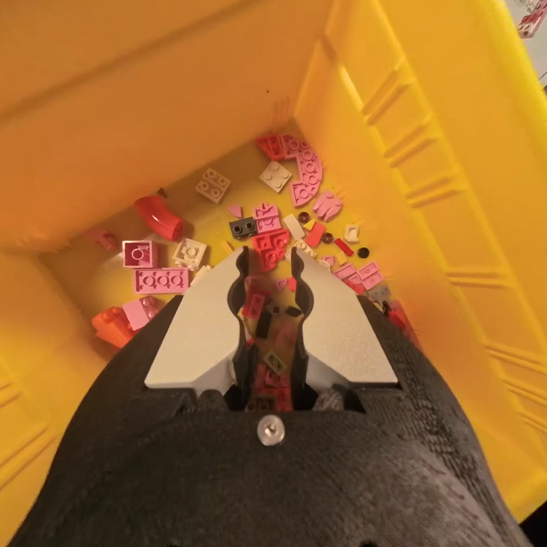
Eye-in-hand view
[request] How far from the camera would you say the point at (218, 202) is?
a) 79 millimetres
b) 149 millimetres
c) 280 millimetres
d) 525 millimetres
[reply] b
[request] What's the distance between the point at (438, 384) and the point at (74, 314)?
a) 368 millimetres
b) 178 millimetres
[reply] b
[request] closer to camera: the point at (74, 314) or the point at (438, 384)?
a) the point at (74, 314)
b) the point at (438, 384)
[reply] b
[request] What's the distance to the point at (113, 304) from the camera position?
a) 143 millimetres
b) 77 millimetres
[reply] a
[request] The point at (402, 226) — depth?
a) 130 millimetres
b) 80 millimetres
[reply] a
